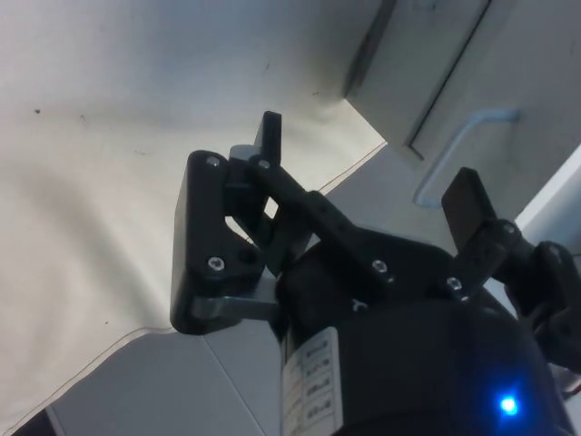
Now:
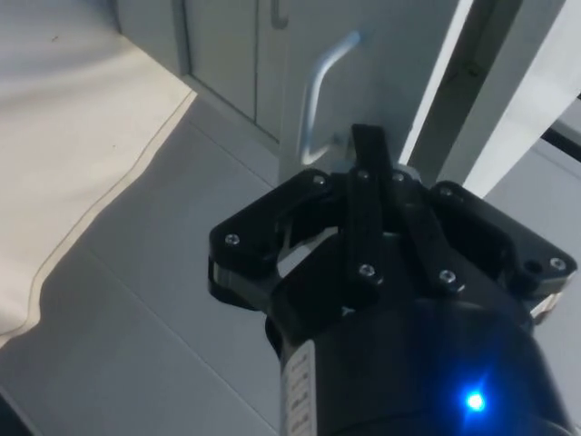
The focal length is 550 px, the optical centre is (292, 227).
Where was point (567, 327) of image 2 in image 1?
out of view
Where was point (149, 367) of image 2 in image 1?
[192, 398]
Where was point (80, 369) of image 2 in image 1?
[124, 383]
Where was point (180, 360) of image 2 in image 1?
[223, 399]
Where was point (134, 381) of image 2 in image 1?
[174, 408]
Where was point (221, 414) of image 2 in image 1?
out of view
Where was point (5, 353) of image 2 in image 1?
hidden
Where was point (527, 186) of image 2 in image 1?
out of view
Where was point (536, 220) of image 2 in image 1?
out of view
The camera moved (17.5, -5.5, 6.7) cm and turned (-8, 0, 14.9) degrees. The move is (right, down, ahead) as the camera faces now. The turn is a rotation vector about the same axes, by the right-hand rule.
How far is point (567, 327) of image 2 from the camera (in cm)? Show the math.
Match in image 1: out of view, so can't triangulate
Depth ≈ 105.1 cm
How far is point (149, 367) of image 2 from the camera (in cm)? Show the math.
Match in image 1: (192, 398)
Lens distortion: small
Corrected for the turn = (192, 398) rotated by (8, 0, -14.9) degrees = (231, 337)
Shift in x = 231 − 149 = 82 px
Pixels from centre = 231 − 292 = -61 px
Depth = (focal length × move right − pixels from centre × move ahead) ÷ shift = (550 × 17.5 − (-61) × 6.7) ÷ 82 = (9625 − (-408.7)) ÷ 82 = 10033.7 ÷ 82 = 122.4 cm
